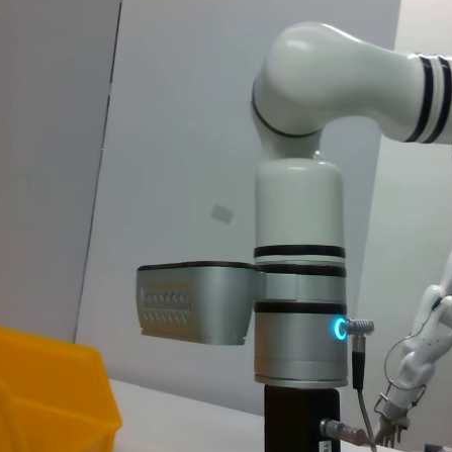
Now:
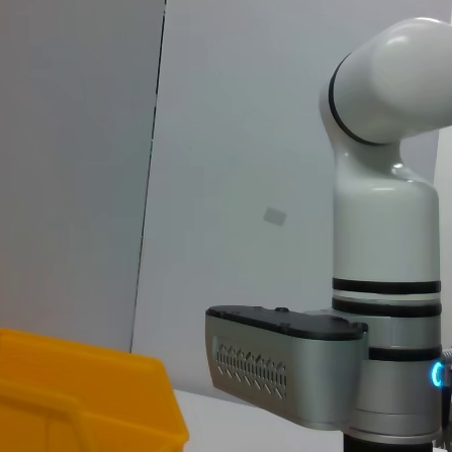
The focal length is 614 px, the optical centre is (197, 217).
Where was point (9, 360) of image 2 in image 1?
out of view
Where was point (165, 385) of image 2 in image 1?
[100, 374]
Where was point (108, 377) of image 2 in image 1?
[44, 365]
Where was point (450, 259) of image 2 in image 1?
[397, 263]
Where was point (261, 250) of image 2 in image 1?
[207, 246]
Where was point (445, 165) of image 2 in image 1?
[396, 172]
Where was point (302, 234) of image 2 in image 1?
[248, 231]
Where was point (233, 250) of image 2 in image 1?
[179, 245]
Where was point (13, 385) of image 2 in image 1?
out of view
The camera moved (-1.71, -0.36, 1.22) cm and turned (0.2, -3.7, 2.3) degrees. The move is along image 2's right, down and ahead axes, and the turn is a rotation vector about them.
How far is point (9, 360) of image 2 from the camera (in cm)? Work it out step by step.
Match in image 1: out of view, so can't triangulate
Depth by eye ≈ 61.0 cm
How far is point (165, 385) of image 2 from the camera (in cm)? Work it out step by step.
Match in image 1: (100, 374)
Lens distortion: small
Corrected for the turn = (100, 374) rotated by (-0.2, 3.7, -2.3) degrees = (147, 378)
Shift in x = 147 − 165 = -18 px
Pixels from centre = 147 − 197 = -50 px
Depth = (focal length × move right − pixels from centre × move ahead) / shift = (614 × (-1.71) − (-50) × 1.22) / (-18) = (-1049.94 − (-61)) / (-18) = -988.94 / (-18) = 54.9 cm
